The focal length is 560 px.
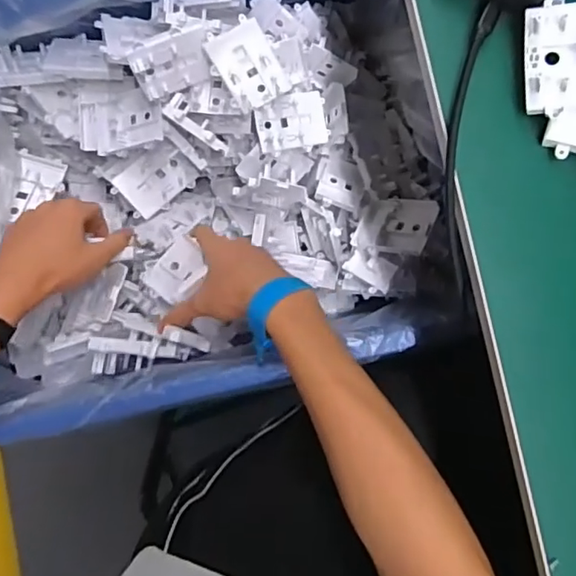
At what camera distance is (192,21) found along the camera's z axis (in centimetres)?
52.1

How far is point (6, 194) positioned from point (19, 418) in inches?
8.88

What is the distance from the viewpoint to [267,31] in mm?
555

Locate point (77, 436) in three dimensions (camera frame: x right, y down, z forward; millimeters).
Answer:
(-369, 251, 1082)

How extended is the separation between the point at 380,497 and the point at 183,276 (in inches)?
11.08

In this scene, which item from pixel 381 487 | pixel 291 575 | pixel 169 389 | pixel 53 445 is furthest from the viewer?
pixel 53 445

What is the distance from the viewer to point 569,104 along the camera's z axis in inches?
11.29

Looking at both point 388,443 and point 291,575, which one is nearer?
point 388,443

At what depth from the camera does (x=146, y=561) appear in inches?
19.51

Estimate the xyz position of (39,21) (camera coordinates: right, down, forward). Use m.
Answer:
(-0.230, -0.251, 0.503)

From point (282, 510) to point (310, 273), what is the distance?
239 millimetres

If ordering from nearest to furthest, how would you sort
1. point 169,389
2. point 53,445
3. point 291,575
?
1. point 169,389
2. point 291,575
3. point 53,445

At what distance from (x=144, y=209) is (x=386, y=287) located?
288 millimetres

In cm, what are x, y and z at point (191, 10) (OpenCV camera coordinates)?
(-9.8, -28.7, 54.1)

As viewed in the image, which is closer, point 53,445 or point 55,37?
point 55,37

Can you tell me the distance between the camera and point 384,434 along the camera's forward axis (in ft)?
1.254

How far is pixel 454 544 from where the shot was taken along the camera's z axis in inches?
13.72

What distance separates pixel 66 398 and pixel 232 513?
0.609ft

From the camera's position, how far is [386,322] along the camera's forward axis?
1.647ft

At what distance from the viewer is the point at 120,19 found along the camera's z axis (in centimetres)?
55.6

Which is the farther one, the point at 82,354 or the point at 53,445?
the point at 53,445

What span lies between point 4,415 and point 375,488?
12.46 inches

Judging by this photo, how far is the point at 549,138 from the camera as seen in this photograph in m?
0.302
